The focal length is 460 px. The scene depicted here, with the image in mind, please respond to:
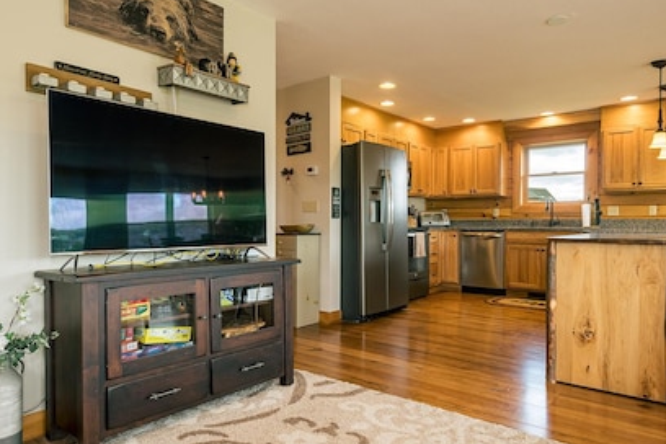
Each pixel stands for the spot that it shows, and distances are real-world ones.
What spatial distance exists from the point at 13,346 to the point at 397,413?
1825 mm

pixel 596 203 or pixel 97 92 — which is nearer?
pixel 97 92

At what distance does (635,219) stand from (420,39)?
13.9 feet

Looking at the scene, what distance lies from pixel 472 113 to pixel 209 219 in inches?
192

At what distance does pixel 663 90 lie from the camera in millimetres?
5272

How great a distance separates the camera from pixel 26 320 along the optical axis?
6.79 ft

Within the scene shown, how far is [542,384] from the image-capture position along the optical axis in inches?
115

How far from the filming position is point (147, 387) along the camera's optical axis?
2136mm

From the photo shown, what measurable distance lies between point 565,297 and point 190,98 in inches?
106

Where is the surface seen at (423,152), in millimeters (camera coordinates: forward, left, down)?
(7117, -1398, -1079)

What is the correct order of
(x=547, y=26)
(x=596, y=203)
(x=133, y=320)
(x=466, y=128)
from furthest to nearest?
(x=466, y=128) → (x=596, y=203) → (x=547, y=26) → (x=133, y=320)

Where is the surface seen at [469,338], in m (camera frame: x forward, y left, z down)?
(4.05, -1.19, 1.02)

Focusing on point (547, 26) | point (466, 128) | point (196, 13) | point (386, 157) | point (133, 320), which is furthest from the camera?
point (466, 128)

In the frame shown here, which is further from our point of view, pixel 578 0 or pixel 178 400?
pixel 578 0

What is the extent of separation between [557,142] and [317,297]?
4404 millimetres

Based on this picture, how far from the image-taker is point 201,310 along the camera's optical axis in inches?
92.8

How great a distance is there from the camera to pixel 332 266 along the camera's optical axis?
4.73 m

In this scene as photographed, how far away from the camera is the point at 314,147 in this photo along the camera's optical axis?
4.82 m

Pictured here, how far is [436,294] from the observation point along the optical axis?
21.7 feet

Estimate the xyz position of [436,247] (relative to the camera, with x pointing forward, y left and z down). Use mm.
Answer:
(6648, -1491, 360)

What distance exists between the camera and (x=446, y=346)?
149 inches

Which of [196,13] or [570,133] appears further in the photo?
[570,133]

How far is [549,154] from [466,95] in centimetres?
215
